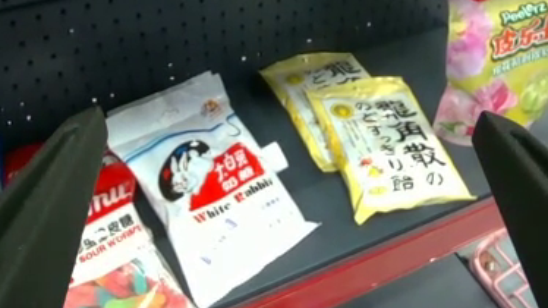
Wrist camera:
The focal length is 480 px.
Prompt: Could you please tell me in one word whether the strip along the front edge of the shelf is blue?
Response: Red

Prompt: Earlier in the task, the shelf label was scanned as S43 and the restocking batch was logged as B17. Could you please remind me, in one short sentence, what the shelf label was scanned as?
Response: The shelf label was scanned as S43.

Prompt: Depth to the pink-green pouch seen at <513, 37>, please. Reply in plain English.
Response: Depth: 50.3cm.

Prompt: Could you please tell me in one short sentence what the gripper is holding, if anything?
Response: The gripper does not appear to be holding anything.

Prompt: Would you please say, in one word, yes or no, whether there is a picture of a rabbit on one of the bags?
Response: Yes

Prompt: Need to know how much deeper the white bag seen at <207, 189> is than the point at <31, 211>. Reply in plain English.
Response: Estimated 37.8cm.

